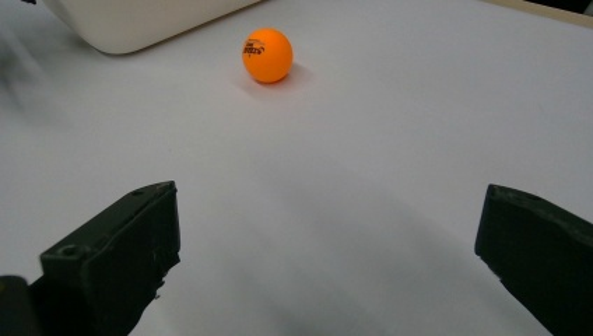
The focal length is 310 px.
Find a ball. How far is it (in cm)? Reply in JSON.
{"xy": [267, 53], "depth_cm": 22.3}
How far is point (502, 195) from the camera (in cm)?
8.2
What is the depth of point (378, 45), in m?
0.283
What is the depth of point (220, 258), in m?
0.153
